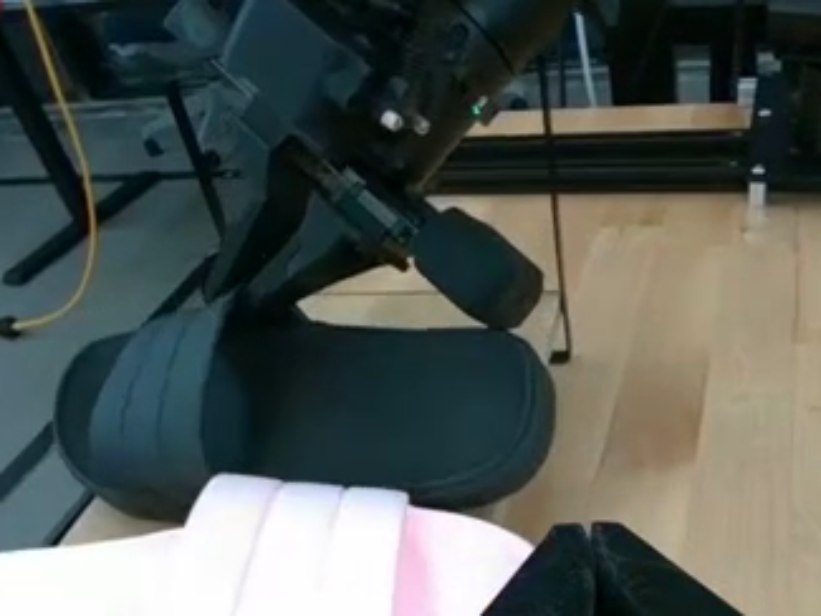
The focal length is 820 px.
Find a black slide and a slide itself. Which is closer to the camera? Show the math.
Black slide: pixel (296, 400), depth: about 36.8 cm
Slide itself: pixel (274, 612), depth: about 24.8 cm
Compare the depths: 24.8 < 36.8
Closer to the camera: slide itself
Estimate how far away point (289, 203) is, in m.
0.338
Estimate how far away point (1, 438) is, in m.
2.088
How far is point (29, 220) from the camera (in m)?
3.151
